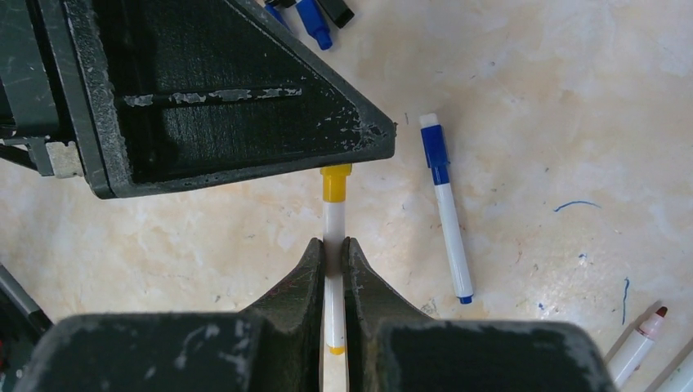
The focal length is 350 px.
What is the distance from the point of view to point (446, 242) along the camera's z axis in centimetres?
20.9

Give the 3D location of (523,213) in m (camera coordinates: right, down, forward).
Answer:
(0.099, 0.008, 0.196)

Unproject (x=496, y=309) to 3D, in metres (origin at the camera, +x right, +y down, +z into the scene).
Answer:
(0.087, 0.064, 0.204)

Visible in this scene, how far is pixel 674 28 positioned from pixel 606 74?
32mm

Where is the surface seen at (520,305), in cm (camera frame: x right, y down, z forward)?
(9.9, 6.1, 19.9)

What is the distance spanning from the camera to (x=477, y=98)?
20.2 cm

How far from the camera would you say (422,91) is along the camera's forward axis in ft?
0.701

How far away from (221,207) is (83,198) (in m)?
0.175

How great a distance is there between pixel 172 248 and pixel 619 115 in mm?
326

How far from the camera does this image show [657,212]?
17.3 centimetres

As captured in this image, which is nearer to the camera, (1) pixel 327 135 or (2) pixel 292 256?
(1) pixel 327 135

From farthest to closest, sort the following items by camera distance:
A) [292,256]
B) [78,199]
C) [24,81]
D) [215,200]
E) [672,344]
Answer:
[78,199] → [215,200] → [292,256] → [672,344] → [24,81]

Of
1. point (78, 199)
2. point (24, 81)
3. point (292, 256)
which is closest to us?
point (24, 81)

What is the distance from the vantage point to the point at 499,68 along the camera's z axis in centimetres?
19.6

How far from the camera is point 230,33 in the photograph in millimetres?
99

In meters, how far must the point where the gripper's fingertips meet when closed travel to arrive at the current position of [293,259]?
0.115

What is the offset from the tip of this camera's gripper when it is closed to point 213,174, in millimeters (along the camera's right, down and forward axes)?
(-34, -27, -47)

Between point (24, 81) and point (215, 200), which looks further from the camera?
point (215, 200)

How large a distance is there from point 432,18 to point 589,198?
134 mm

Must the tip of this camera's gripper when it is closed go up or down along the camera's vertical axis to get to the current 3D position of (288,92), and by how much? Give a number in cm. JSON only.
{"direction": "up", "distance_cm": 5.2}

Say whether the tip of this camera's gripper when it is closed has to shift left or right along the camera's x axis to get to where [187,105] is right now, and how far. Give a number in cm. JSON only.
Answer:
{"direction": "left", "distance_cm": 4.1}

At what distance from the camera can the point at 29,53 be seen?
8.5 centimetres

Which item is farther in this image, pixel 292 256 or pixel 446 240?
pixel 292 256

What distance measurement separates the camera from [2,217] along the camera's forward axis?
0.407 metres

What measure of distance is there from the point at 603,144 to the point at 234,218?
9.59 inches

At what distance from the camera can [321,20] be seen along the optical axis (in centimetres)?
22.4

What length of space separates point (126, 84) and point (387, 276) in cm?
18.1
